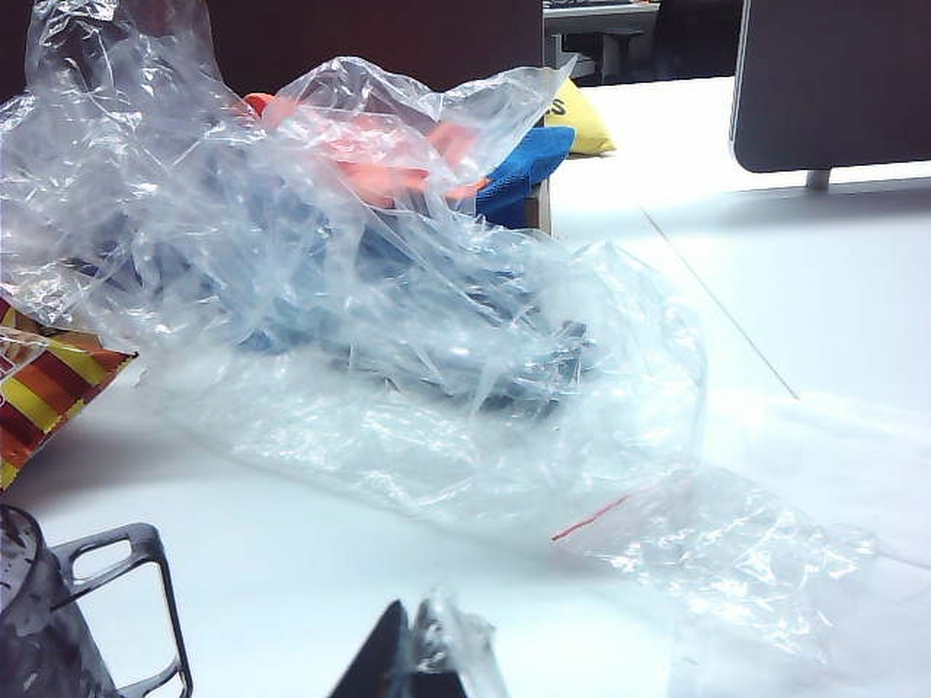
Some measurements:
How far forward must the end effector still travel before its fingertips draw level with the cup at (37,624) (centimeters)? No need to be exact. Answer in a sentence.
Along where the gripper points, the separation between its tips and the cup at (37,624) is 5 centimeters.

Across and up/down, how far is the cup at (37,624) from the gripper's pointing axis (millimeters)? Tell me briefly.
Shift 110 millimeters to the left and 76 millimeters down.

